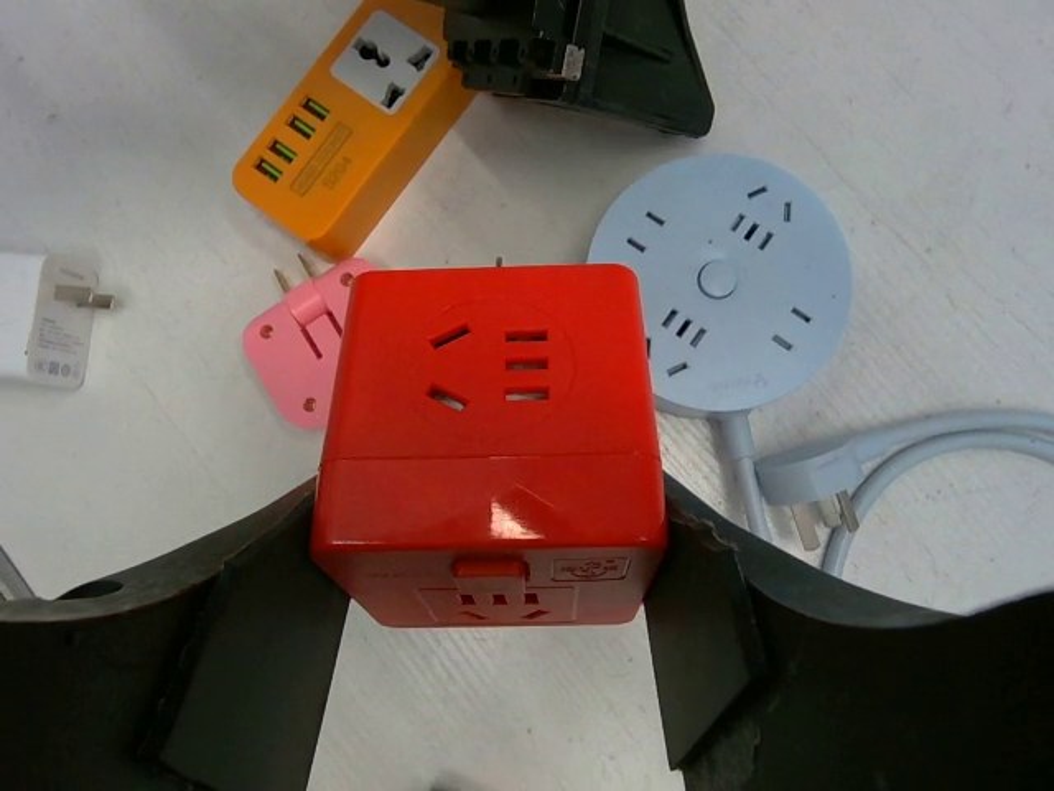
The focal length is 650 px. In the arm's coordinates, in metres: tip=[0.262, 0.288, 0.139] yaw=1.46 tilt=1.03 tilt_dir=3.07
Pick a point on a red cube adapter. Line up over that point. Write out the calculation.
Red cube adapter: at (491, 473)
Where the gripper would land: (500, 476)
Error right in the picture: about 0.003 m
Error up in the picture: about -0.001 m
Picture right, in the arm's axes = (cos(yaw), sin(yaw)) = (cos(1.46), sin(1.46)) = (0.111, 0.994)
Picture up, in the arm's axes = (-sin(yaw), cos(yaw)) = (-0.994, 0.111)
Move = error right * picture right + error up * picture up = 0.003 * (0.111, 0.994) + (-0.001) * (-0.994, 0.111) = (0.001, 0.003) m
New position = tip + move = (0.262, 0.288) + (0.001, 0.003) = (0.263, 0.291) m
Distance to move = sqrt(0.001^2 + 0.003^2) = 0.003 m
Lined up already (within 0.02 m)? 0.003 < 0.02, so yes
